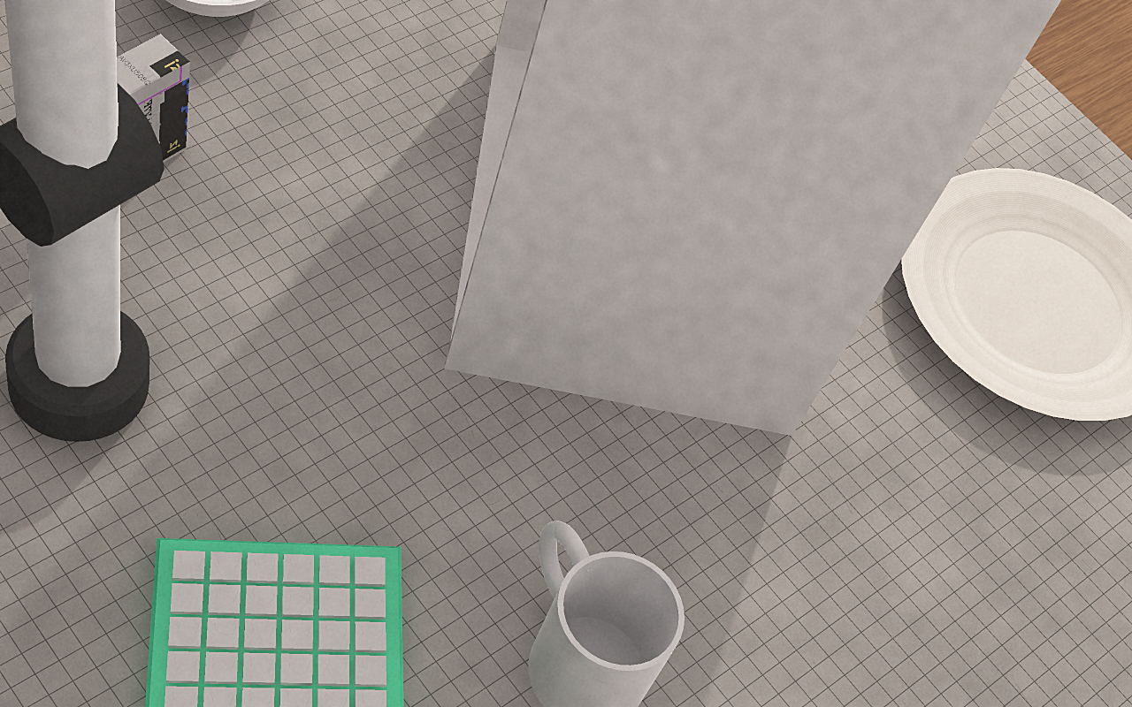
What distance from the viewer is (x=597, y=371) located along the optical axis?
1.018 metres

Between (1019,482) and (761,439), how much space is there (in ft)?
0.544

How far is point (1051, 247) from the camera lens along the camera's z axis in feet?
3.881

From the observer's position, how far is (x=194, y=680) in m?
0.874

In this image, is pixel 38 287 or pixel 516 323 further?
pixel 516 323

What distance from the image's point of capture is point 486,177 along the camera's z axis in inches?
43.58

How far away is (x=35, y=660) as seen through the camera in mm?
880

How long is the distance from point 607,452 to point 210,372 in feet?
0.769

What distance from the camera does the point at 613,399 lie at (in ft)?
3.412

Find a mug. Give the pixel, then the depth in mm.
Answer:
[605, 622], 955 mm

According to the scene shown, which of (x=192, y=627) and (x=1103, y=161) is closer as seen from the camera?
(x=192, y=627)

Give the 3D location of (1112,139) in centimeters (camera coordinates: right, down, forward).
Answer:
(83.9, -32.9, 265.7)

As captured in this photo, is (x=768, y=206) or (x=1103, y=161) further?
(x=1103, y=161)

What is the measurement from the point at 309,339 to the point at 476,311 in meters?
0.110

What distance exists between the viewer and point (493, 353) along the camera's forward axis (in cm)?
101.2

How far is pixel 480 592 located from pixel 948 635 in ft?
0.898

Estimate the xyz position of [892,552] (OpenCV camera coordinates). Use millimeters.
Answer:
(193, 118, 1024)

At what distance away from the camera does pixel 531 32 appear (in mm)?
1159
